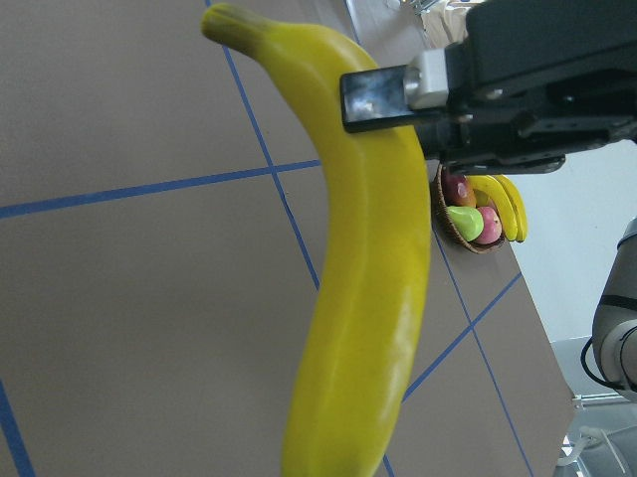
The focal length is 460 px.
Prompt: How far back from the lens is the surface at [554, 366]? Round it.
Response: Roughly 124 centimeters from the viewpoint.

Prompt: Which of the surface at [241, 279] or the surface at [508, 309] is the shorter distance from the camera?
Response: That's the surface at [241, 279].

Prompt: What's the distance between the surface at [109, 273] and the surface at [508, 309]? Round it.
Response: Looks like 96 centimeters.

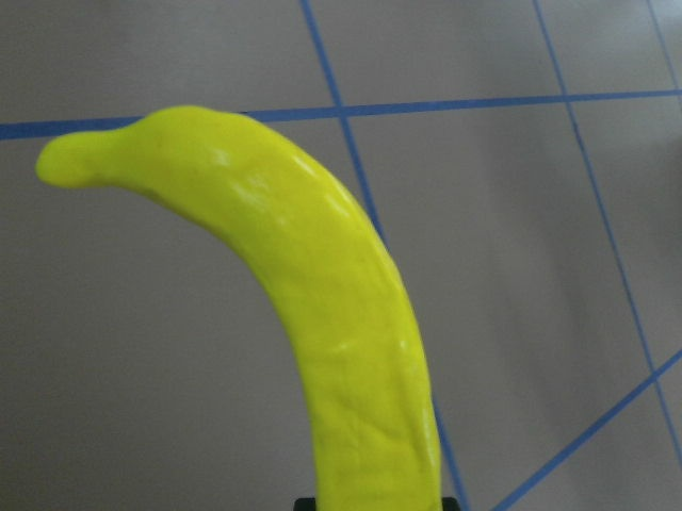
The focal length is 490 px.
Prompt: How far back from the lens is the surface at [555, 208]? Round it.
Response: Roughly 61 centimeters from the viewpoint.

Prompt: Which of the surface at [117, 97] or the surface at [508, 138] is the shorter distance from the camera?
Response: That's the surface at [117, 97].

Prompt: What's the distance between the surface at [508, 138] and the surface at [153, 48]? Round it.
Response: Looks like 40 centimeters.

